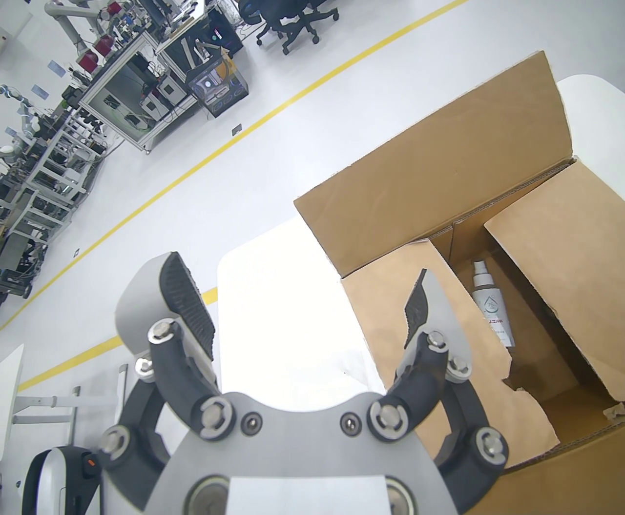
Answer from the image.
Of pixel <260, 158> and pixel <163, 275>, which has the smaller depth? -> pixel <163, 275>
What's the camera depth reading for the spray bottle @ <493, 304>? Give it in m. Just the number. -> 0.32
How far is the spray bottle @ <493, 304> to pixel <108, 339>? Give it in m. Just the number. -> 2.51
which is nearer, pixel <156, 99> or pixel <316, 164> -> pixel <316, 164>
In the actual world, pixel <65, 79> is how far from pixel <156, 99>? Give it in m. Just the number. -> 3.89
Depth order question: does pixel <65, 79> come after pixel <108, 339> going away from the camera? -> yes
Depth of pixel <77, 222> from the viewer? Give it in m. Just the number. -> 3.39
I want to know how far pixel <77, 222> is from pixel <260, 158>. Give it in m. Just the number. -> 3.52
